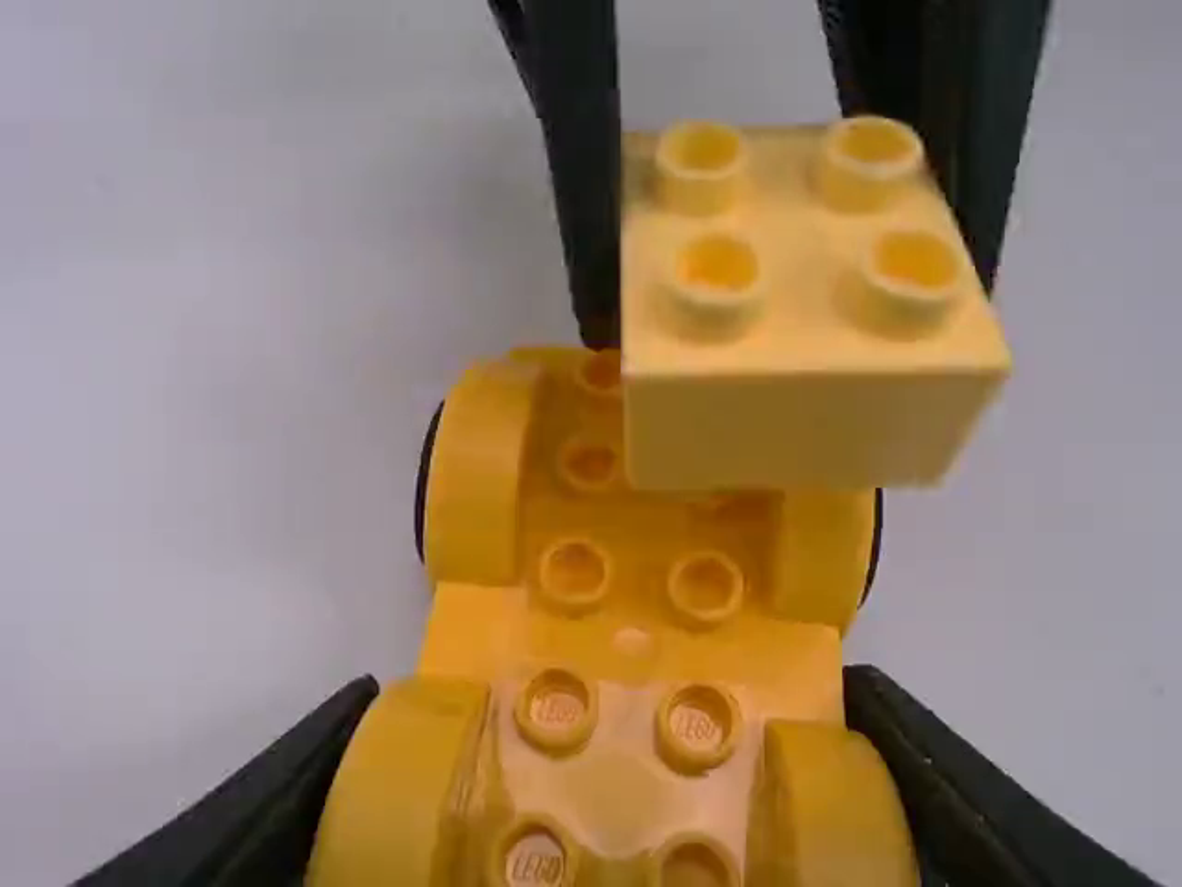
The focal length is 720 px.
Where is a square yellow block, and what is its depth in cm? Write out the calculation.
Location: (804, 305)
Opposite edges: (623, 302), (989, 302)
Apparent size = 989 − 623 = 366 px
Actual size ≈ 3.1 cm
Distance = focal length × actual size / apparent size = 720 × 3.1 / 366 = 6.1 cm
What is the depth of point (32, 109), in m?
0.183
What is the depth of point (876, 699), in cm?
7.9
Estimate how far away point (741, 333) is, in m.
0.061
